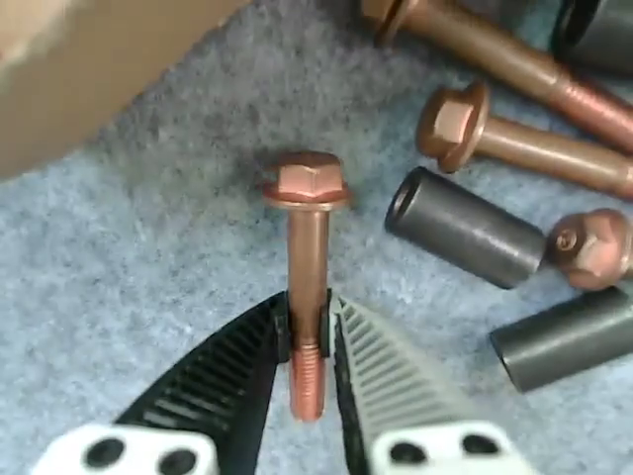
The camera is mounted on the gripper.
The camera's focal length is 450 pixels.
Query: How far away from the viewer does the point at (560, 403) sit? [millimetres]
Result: Roughly 130 mm
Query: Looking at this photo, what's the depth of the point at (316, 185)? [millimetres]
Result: Roughly 92 mm
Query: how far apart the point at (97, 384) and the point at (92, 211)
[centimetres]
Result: Roughly 5.7 cm
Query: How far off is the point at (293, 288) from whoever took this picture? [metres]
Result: Roughly 0.108 m
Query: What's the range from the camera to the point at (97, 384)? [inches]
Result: Roughly 5.4 in
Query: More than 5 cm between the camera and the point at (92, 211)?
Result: Yes
